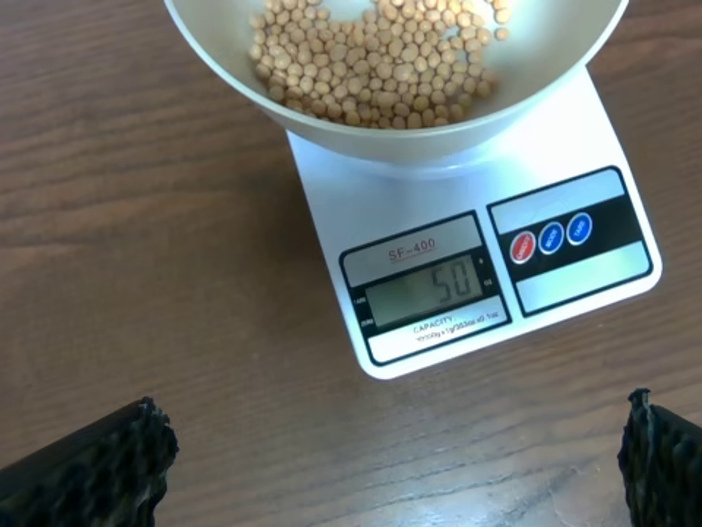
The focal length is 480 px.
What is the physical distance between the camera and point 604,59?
24.8cm

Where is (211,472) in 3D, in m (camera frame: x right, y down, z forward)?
(-0.065, 0.098, 0.230)

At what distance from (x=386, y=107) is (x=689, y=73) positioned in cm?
17.7

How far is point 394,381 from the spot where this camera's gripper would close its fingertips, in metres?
0.136

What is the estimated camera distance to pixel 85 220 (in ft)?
0.847

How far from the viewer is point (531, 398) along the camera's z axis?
22.0 centimetres

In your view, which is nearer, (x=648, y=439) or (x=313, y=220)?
(x=648, y=439)

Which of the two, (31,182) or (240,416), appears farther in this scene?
(31,182)

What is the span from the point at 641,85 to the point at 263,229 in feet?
0.712

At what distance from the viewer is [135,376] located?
241mm

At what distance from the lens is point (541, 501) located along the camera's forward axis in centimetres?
21.2

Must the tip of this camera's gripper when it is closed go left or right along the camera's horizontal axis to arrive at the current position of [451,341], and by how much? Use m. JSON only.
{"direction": "right", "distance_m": 0.038}

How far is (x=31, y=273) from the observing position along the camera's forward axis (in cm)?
25.6

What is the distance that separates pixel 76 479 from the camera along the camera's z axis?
0.075 metres

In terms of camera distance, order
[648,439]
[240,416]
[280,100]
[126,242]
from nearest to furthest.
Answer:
[648,439] → [280,100] → [240,416] → [126,242]

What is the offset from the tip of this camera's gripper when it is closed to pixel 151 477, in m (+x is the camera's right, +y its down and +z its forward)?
(-0.048, 0.008, 0.002)

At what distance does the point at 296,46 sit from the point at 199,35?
61 mm

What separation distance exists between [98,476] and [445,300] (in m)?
0.161

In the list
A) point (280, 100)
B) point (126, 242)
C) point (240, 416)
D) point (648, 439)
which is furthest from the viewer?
point (126, 242)

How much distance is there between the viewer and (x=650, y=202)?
231 millimetres

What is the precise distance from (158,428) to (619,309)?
0.212 meters

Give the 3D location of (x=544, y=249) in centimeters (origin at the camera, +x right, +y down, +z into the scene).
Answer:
(9.1, -0.7, 21.5)

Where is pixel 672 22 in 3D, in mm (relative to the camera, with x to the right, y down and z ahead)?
(180, -135, 248)

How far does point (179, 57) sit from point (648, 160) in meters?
0.260

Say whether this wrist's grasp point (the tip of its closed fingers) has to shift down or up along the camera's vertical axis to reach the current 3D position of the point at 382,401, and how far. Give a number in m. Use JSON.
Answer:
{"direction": "down", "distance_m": 0.032}

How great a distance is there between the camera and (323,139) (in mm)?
161
